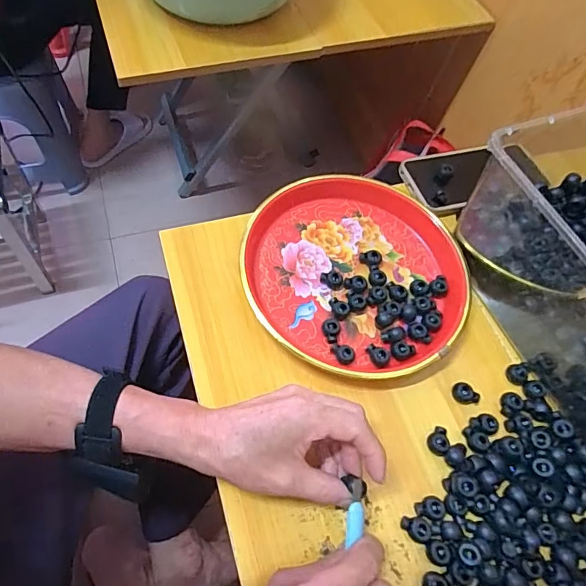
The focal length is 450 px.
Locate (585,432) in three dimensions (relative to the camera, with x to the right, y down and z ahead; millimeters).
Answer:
(239, 114, 433)

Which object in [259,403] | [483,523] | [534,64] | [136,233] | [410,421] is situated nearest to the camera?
[259,403]

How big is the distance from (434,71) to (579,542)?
2.306 ft

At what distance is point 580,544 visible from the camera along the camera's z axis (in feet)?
1.301

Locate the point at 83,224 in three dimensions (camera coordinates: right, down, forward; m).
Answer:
(-0.485, -0.159, 0.962)

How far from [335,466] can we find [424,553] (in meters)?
0.094

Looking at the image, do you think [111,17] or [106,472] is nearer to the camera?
[106,472]

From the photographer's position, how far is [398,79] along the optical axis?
83.2cm

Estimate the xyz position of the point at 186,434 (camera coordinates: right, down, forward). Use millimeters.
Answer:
(-82, 103, 335)

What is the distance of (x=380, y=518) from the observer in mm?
388

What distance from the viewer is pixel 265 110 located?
3.043ft

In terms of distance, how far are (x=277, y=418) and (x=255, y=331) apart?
0.401 feet

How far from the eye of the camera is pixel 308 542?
37.2cm

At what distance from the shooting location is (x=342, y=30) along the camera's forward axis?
633 millimetres

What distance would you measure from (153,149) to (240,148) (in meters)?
0.235

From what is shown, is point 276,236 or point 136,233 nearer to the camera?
point 276,236

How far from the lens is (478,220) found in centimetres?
44.8

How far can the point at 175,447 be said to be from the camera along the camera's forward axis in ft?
1.090

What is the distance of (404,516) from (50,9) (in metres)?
0.890

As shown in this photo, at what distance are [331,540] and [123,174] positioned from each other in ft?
3.036

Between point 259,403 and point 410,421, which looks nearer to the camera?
point 259,403

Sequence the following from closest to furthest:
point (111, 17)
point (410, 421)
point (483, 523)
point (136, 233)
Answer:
1. point (483, 523)
2. point (410, 421)
3. point (111, 17)
4. point (136, 233)

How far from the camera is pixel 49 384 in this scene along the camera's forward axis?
1.055 ft
